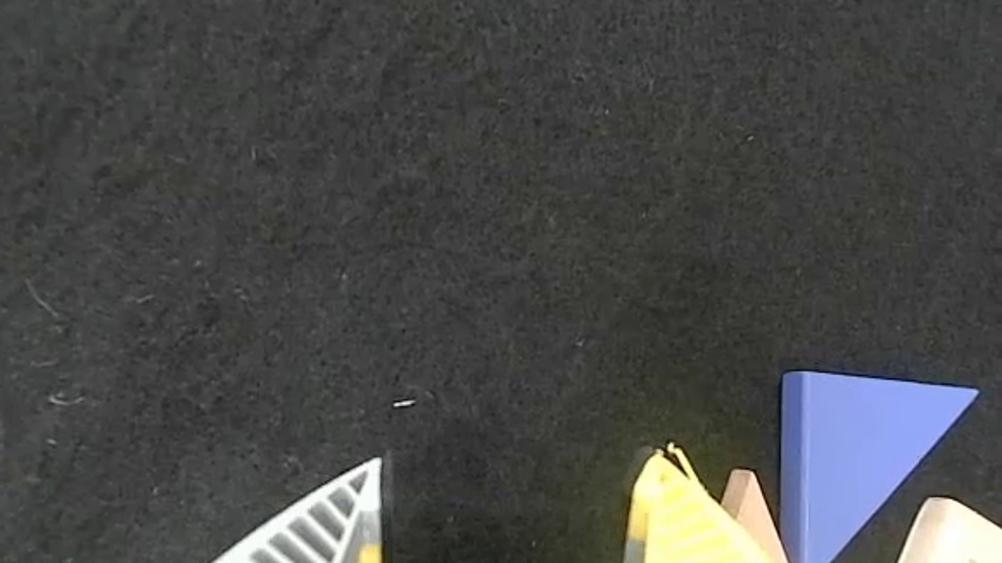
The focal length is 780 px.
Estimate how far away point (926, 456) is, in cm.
18.4
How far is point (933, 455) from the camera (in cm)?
18.4
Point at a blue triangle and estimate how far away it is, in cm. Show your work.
Position in the image: (854, 434)
Edge pixels: (783, 396), (891, 492)
Apparent span = sqrt((891 - 783)^2 + (492 - 396)^2) = 144 px
True span: about 3.1 cm
Distance from the camera = focal length * true span / apparent span = 780 * 3.1 / 144 = 16.8 cm
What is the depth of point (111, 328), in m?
0.147
